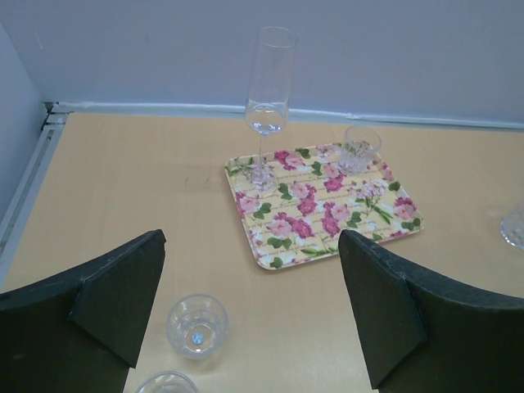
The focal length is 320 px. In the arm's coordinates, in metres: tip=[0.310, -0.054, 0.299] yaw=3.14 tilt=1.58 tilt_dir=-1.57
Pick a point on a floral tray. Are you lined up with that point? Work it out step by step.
Floral tray: at (293, 225)
Spot straight below the gripper: (227, 372)
Gap right in the picture ≈ 0.090 m
Gap up in the picture ≈ 0.206 m
Picture right, in the arm's axes = (cos(yaw), sin(yaw)) = (cos(3.14), sin(3.14)) = (-1.000, 0.002)
Picture up, in the arm's axes = (-sin(yaw), cos(yaw)) = (-0.002, -1.000)
Move = gap right · picture right + gap up · picture up = 0.090 · (-1.000, 0.002) + 0.206 · (-0.002, -1.000) = (-0.090, -0.206) m
Target = tip + move = (0.310, -0.054) + (-0.090, -0.206) = (0.220, -0.260) m
Length of the move = √((-0.090)² + (-0.206)²) = 0.225 m
Lined up (within 0.02 m)? 0.225 ≥ 0.02, so no
